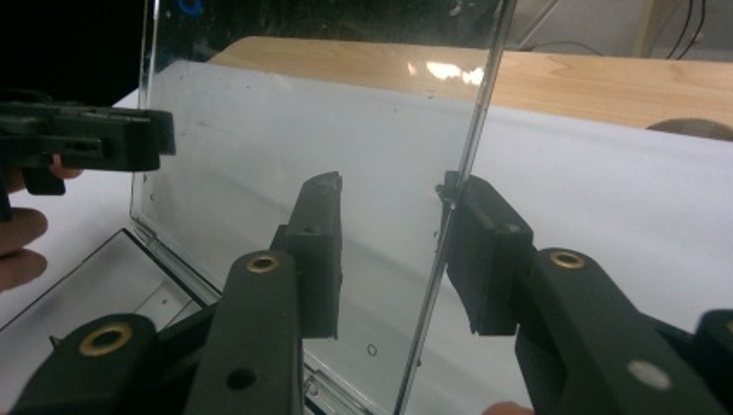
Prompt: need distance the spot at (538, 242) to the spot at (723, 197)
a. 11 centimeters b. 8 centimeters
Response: b

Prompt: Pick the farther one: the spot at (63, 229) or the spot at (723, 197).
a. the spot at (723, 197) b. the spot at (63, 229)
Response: b

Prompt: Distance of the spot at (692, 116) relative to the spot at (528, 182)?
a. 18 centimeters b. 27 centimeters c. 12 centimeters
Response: c

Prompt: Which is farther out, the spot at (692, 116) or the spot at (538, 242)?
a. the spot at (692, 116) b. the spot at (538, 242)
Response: a

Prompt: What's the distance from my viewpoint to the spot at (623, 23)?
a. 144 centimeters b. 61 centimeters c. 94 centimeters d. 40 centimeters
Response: a

